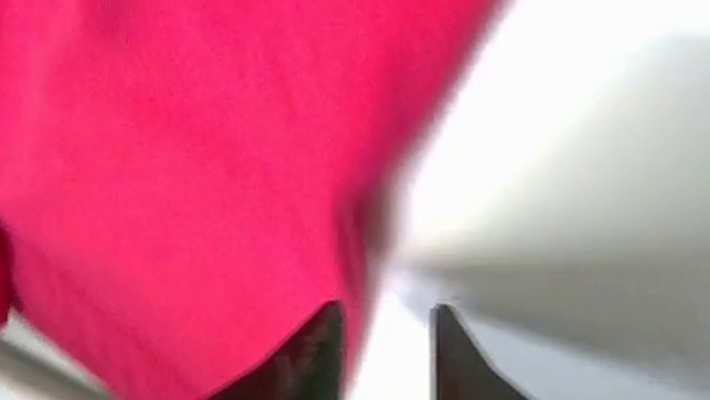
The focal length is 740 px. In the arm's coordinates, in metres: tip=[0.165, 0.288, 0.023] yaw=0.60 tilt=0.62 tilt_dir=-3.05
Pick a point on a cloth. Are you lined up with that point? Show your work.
Cloth: at (141, 29)
Where the gripper would land if it went straight down: (420, 286)
Gap right in the picture ≈ -0.066 m
Gap up in the picture ≈ 0.047 m
Picture right, in the arm's axes = (cos(yaw), sin(yaw)) = (cos(0.60), sin(0.60)) = (0.825, 0.565)
Picture up, in the arm's axes = (-sin(yaw), cos(yaw)) = (-0.565, 0.825)
Move = gap right × picture right + gap up × picture up = -0.066 × (0.825, 0.565) + 0.047 × (-0.565, 0.825) = (-0.081, 0.001) m
Goal = tip + move = (0.165, 0.288) + (-0.081, 0.001) = (0.084, 0.289) m
Length of the move = √((-0.081)² + 0.001²) = 0.081 m
Lined up (within 0.02 m)? 0.081 ≥ 0.02, so no
